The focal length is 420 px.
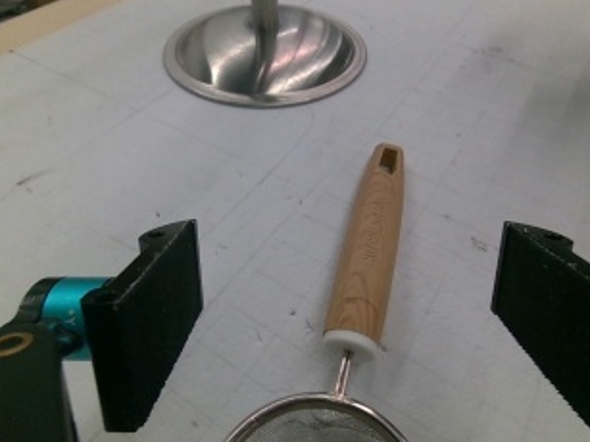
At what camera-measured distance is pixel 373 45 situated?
323 mm

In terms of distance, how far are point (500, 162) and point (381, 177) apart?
0.084m

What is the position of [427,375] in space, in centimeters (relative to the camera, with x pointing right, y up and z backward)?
(5.1, -5.9, -15.8)

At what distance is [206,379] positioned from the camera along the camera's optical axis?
0.515 ft

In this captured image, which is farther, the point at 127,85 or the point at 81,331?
the point at 127,85

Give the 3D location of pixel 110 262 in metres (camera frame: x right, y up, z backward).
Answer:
(-0.083, -0.019, -0.191)

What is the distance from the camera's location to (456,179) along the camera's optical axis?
228mm

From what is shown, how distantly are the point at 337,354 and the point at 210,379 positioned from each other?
0.162ft

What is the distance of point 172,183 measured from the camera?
223mm

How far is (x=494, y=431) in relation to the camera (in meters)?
0.145

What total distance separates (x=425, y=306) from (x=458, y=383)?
0.110ft

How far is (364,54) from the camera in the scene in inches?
12.03

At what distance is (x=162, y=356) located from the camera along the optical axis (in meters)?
0.081

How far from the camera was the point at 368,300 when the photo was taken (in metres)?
0.156

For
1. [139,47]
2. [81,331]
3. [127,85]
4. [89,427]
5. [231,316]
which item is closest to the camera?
[81,331]

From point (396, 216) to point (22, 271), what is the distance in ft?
0.557

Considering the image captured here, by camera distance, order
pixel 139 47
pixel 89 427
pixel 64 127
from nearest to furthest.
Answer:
pixel 89 427 → pixel 64 127 → pixel 139 47

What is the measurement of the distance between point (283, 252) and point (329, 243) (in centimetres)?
2.2

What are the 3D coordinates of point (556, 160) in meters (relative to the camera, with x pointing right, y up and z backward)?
(0.154, 0.036, -0.239)

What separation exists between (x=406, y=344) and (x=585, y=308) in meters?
0.102

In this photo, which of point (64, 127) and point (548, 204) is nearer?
point (548, 204)

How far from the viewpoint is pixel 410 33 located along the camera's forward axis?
33.6 centimetres
